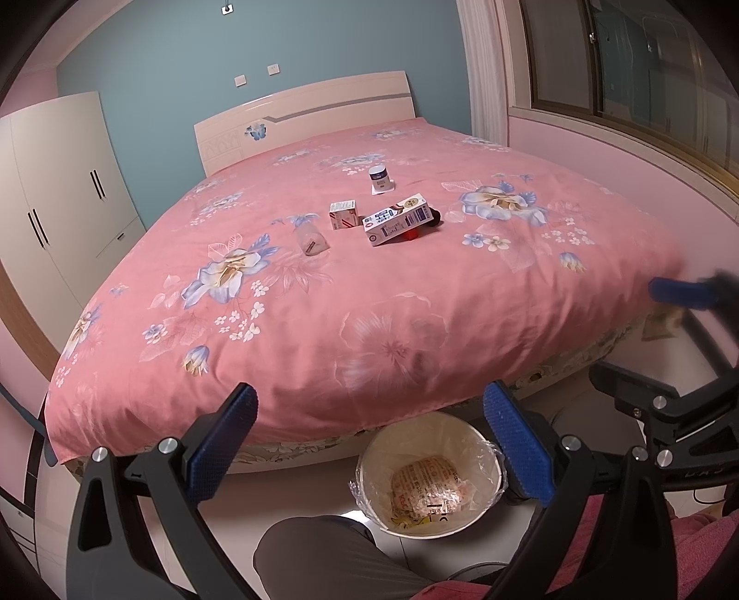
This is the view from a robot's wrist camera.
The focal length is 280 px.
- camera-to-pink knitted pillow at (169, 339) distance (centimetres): pink knitted pillow not found
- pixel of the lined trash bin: (372, 450)
